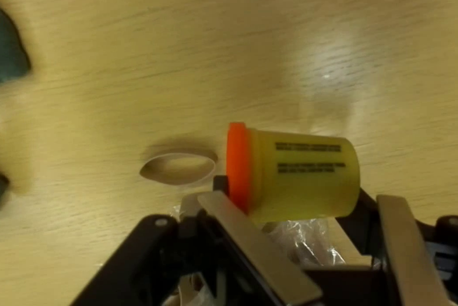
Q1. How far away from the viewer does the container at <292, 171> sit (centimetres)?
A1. 13 centimetres

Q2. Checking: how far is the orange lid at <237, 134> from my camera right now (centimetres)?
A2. 14 centimetres

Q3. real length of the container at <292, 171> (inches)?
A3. 2 inches

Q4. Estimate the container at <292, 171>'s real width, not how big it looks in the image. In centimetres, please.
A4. 4 centimetres

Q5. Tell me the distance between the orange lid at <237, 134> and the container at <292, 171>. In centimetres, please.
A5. 3 centimetres

